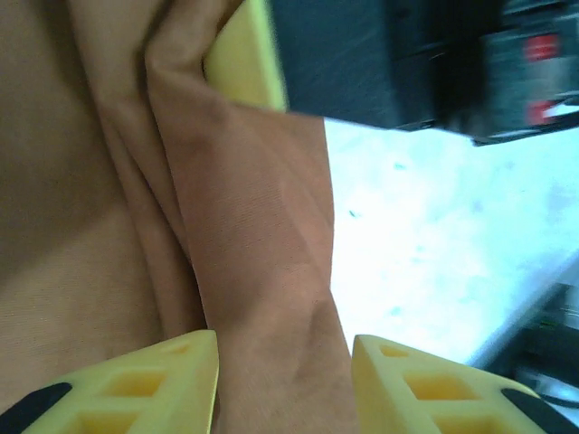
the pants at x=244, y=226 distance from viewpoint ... 13 centimeters
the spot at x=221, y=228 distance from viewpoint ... 13 centimeters
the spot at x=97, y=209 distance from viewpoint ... 14 centimeters
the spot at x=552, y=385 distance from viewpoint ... 42 centimeters
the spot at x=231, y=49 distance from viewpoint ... 12 centimeters
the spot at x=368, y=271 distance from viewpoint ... 25 centimeters
